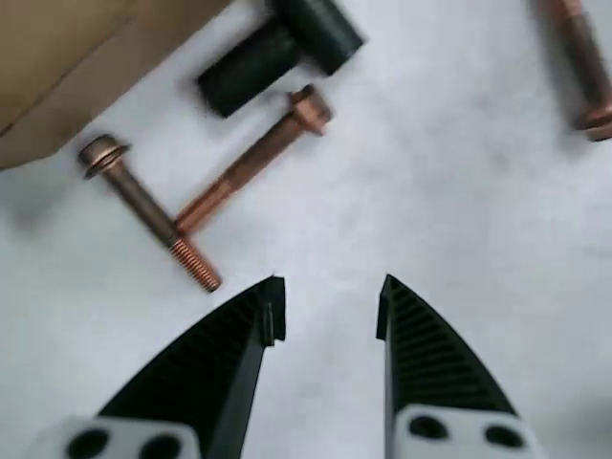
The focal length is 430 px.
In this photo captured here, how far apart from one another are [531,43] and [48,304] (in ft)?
0.767

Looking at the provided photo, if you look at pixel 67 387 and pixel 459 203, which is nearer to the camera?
pixel 459 203

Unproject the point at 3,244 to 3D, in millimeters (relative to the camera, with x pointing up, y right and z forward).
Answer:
(-7, -136, 194)

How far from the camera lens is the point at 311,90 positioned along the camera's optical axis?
15.7 cm

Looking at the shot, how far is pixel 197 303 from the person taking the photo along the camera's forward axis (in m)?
0.198

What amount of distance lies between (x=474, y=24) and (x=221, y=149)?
0.109 m

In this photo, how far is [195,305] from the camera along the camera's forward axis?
7.80 inches

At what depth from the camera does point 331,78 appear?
0.169 m

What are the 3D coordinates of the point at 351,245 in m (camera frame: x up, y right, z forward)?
(-0.007, 0.020, 0.189)

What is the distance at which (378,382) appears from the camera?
0.205 metres

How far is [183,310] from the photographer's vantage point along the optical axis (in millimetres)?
199

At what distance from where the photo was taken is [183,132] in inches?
6.95

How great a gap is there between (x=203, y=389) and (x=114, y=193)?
0.124m

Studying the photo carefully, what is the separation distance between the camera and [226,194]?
0.174 meters

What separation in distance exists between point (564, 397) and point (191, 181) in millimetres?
199

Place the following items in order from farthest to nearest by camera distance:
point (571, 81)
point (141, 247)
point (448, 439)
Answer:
point (141, 247) → point (571, 81) → point (448, 439)

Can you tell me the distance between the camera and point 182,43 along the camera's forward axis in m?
0.166

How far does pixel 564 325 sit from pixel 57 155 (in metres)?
0.235

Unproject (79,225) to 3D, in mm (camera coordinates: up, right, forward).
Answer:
(2, -99, 190)

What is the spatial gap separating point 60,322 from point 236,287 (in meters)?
0.086

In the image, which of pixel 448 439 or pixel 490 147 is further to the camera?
pixel 490 147

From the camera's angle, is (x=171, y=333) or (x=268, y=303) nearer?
(x=268, y=303)

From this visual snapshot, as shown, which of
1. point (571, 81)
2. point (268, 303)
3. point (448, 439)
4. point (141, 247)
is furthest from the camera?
point (141, 247)
